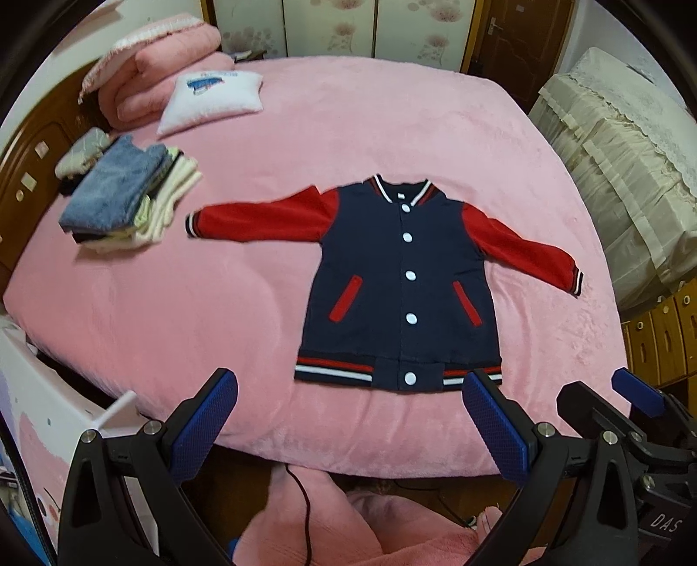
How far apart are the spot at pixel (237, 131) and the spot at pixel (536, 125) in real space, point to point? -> 2009 mm
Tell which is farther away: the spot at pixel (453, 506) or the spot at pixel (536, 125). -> the spot at pixel (536, 125)
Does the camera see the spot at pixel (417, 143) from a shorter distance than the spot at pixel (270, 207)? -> nope
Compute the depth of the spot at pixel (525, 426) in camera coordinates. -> 64 mm
